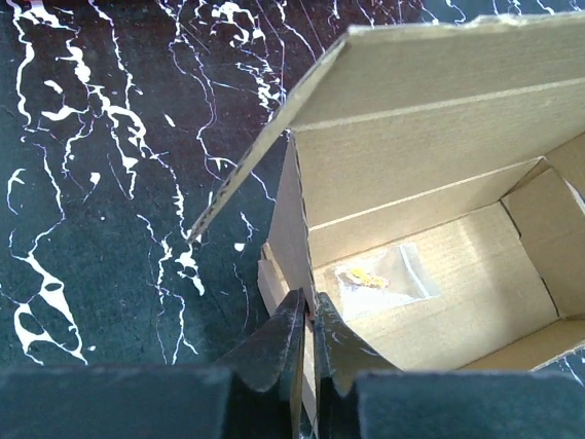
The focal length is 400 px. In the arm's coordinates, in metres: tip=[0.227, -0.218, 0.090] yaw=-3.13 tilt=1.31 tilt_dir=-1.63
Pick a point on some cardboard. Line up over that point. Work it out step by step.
Cardboard: pixel (456, 141)
Going straight down, the gripper lands at: (267, 343)
Error right in the picture ≈ 0.048 m
Error up in the picture ≈ 0.057 m
Picture right, in the arm's axes = (cos(yaw), sin(yaw)) = (cos(-3.13), sin(-3.13)) = (-1.000, -0.012)
Picture up, in the arm's axes = (-sin(yaw), cos(yaw)) = (0.012, -1.000)
Move = error right · picture right + error up · picture up = 0.048 · (-1.000, -0.012) + 0.057 · (0.012, -1.000) = (-0.047, -0.058) m
Goal = tip + move = (0.227, -0.218) + (-0.047, -0.058) = (0.180, -0.276) m
Length of the move = √((-0.047)² + (-0.058)²) = 0.075 m
Lined up already (within 0.02 m)? 0.075 ≥ 0.02, so no
